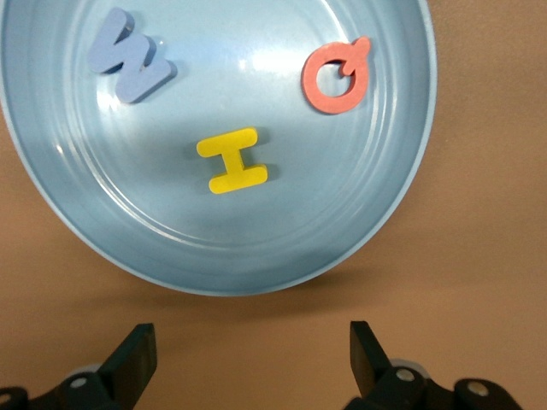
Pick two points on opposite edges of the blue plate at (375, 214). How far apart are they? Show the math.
True span ≈ 19.3 cm
Edge pixels: (15, 148), (425, 148)
Span in the image = 425 − 15 = 410 px
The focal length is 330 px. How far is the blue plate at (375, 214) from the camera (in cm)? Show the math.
Distance from the camera = focal length × true span ÷ span in the image = 330 × 19.3 ÷ 410 = 15.5 cm
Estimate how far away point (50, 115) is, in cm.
16.3
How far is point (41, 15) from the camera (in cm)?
14.8
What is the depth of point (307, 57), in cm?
16.2
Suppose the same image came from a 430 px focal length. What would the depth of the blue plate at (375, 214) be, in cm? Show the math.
Distance from the camera = focal length × true span ÷ span in the image = 430 × 19.3 ÷ 410 = 20.2 cm
